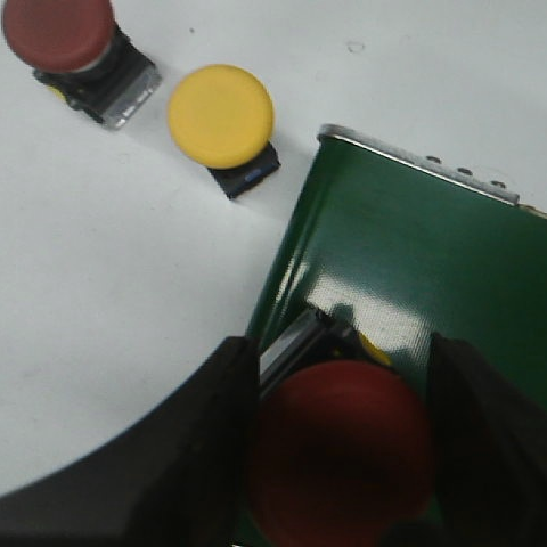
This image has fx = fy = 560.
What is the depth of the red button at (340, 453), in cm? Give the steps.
Real size ≈ 3.6 cm
Opposite edges: (247, 453), (432, 453)
Apparent size = 432 - 247 = 185 px
Distance = focal length * real size / apparent size = 560 * 3.6 / 185 = 10.9 cm
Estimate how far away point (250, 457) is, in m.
0.109
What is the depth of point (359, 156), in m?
0.211
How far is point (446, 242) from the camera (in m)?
0.213
